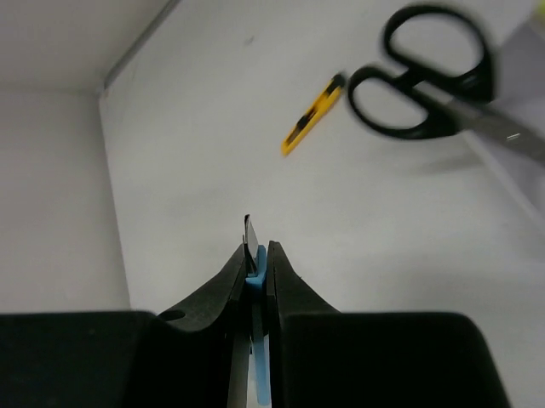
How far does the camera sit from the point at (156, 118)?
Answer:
The camera is 55.7 centimeters from the point at (156, 118).
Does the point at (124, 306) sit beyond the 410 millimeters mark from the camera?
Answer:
yep
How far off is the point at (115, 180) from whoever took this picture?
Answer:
Depth: 72.8 centimeters.
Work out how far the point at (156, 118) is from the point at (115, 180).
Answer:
24.4 centimeters or so.
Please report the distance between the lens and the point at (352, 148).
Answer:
Looks like 29.7 centimeters.
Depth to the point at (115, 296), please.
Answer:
The point at (115, 296) sits about 76.5 centimeters away.
